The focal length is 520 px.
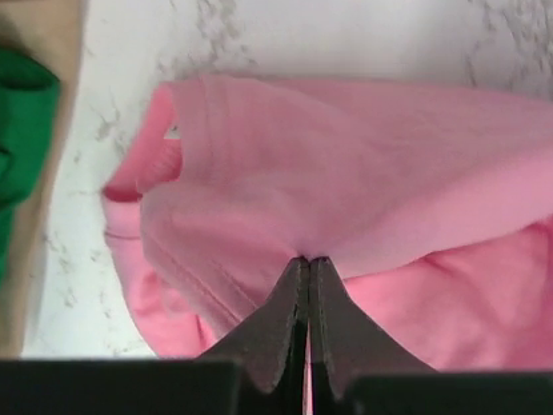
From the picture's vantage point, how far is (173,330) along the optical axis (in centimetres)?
27.2

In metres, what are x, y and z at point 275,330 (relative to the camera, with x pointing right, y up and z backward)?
(0.000, -0.022, -0.092)

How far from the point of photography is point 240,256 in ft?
0.666

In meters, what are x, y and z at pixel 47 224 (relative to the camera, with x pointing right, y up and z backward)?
(-0.125, -0.010, -0.295)

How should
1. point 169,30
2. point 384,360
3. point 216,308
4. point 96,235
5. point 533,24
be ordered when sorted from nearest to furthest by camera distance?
point 384,360, point 216,308, point 533,24, point 169,30, point 96,235

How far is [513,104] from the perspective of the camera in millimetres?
222

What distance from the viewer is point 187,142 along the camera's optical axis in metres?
0.242

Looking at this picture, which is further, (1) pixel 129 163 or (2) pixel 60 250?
(2) pixel 60 250

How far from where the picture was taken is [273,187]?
0.227 metres

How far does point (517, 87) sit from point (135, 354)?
0.819ft

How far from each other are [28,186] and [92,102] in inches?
2.10

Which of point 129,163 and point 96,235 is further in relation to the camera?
point 96,235

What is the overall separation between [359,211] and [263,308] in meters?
0.132

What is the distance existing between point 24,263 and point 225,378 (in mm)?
291

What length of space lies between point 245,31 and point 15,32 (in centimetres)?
11.0

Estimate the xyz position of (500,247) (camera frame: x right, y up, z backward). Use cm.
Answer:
(10.5, -1.9, -23.7)

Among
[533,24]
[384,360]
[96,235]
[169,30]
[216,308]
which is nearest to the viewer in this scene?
[384,360]

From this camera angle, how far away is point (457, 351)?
243mm

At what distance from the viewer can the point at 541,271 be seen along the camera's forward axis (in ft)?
0.759

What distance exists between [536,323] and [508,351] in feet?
0.062

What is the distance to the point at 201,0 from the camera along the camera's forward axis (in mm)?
254

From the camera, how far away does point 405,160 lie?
227 millimetres
